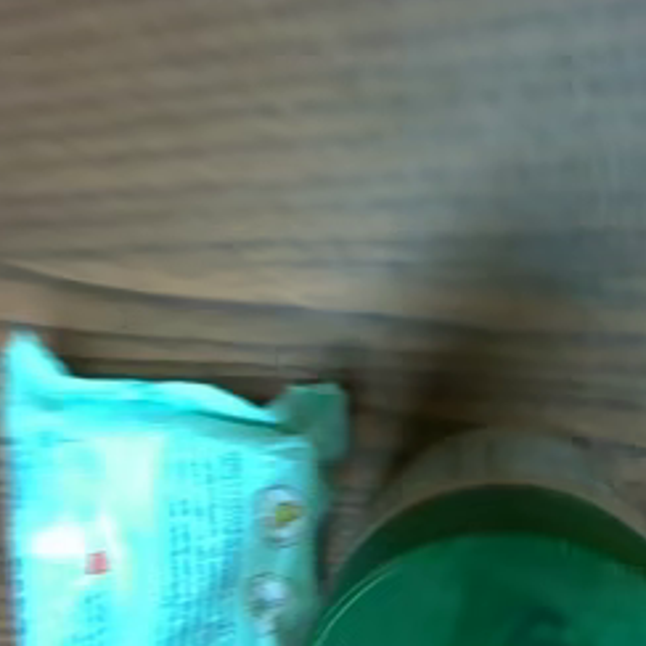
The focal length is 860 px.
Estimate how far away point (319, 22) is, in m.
0.20
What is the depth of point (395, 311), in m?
0.20
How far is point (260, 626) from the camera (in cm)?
18.5
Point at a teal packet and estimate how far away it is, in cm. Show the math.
Position in the image: (170, 493)
Opposite edges: (14, 586), (313, 586)
Span in pixels = 313 - 14 = 299 px
Actual span: about 6.7 cm
Depth = focal length * actual span / span in pixels = 860 * 6.7 / 299 = 19.3 cm
